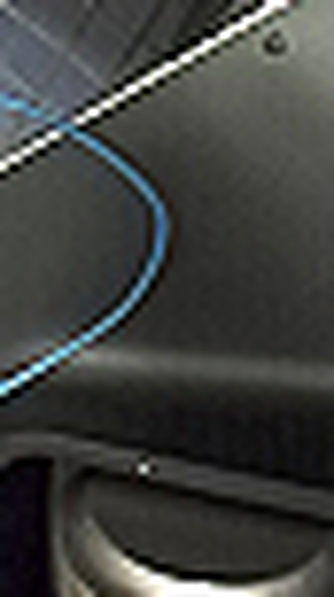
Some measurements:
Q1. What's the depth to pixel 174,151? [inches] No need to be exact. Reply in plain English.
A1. The estimated depth of pixel 174,151 from the camera is 12 inches.

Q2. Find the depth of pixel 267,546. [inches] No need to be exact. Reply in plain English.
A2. Measured from the camera, pixel 267,546 is 12 inches away.

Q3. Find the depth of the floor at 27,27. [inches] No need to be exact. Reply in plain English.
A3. The depth of the floor at 27,27 is 24 inches.

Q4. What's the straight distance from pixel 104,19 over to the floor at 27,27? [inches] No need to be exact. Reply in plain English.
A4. The segment joining pixel 104,19 and the floor at 27,27 has a length of 3 inches.

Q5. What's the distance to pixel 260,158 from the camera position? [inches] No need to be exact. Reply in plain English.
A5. The depth of pixel 260,158 is 12 inches.

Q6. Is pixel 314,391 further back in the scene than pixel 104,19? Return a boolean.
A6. False

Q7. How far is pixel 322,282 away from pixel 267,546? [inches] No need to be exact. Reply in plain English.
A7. The 3D distance between pixel 322,282 and pixel 267,546 comes to 4 inches.

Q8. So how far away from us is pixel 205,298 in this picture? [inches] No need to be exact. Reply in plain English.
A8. The camera sees pixel 205,298 at a depth of 13 inches.

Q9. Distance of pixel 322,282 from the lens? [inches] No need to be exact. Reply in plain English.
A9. The camera is separated from pixel 322,282 by 12 inches.

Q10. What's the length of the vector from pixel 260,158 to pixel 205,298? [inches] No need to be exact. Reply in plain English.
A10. The vector from pixel 260,158 to pixel 205,298 has a length of 3 inches.

